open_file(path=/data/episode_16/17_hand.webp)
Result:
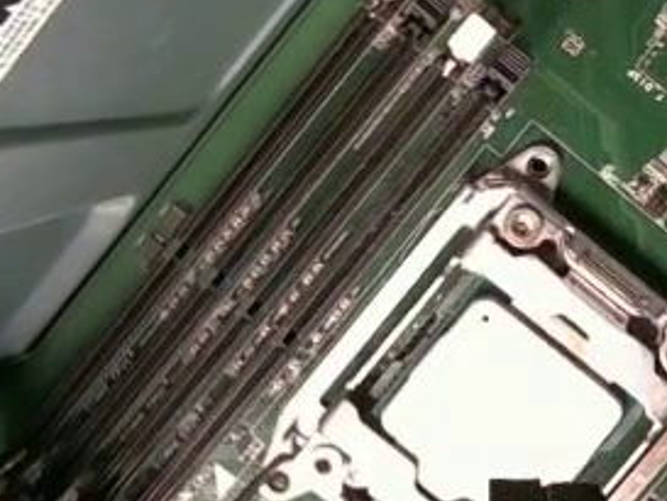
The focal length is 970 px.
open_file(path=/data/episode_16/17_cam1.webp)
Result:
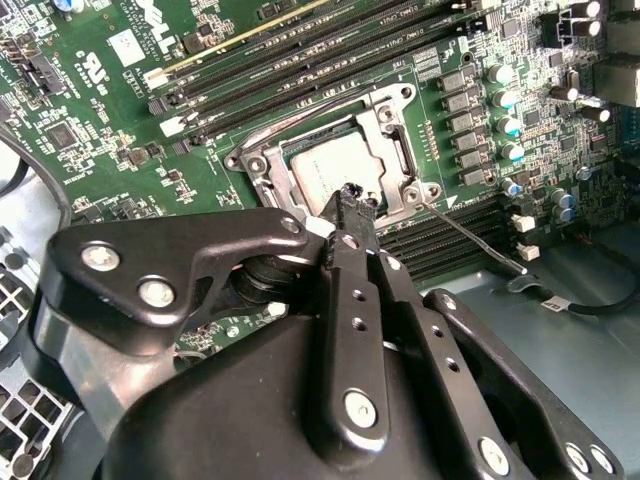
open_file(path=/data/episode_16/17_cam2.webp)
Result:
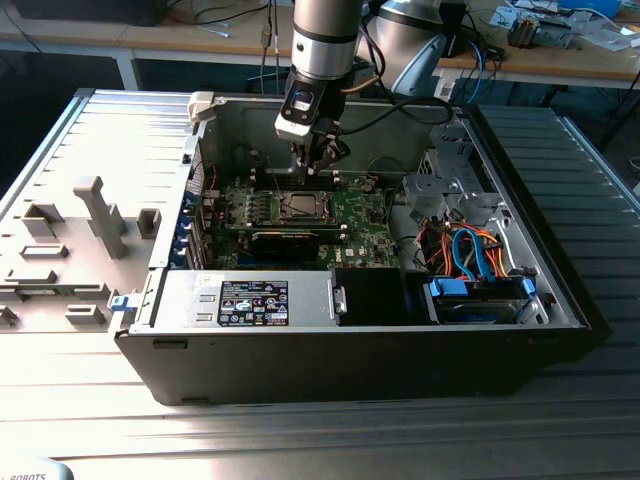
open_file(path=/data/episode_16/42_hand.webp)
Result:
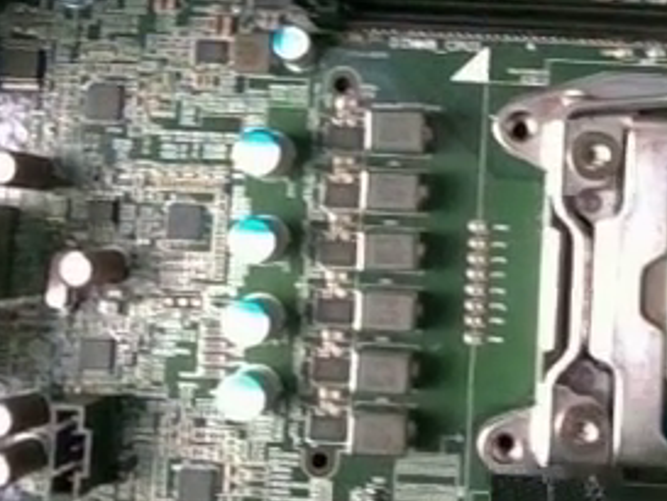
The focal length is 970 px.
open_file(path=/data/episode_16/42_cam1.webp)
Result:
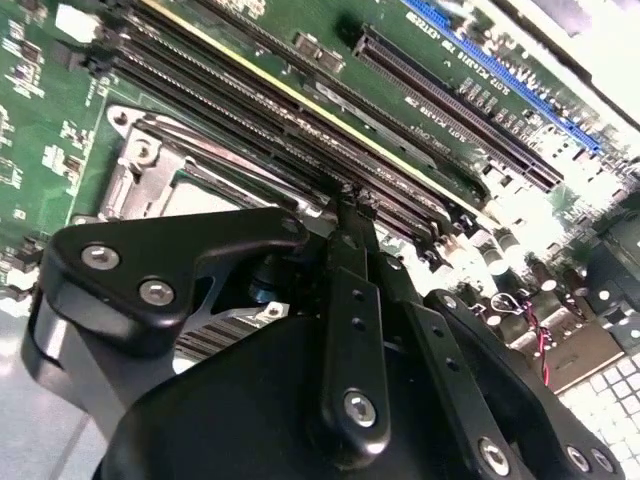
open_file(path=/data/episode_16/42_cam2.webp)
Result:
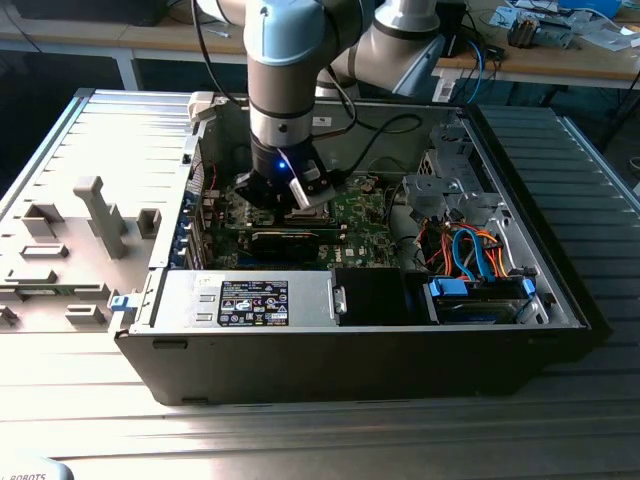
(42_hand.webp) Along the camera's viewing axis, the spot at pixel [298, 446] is 17.6cm out.
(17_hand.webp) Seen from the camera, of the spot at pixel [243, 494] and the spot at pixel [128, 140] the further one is the spot at pixel [243, 494].
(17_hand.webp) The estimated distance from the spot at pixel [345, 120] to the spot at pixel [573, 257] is 5.8cm.
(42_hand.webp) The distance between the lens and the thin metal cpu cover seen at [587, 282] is 16.2cm.
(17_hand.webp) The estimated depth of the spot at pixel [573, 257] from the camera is 20.8cm.
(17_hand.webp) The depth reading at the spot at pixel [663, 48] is 20.2cm.
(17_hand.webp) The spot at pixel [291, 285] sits 22.4cm from the camera.
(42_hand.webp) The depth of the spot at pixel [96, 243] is 18.2cm.
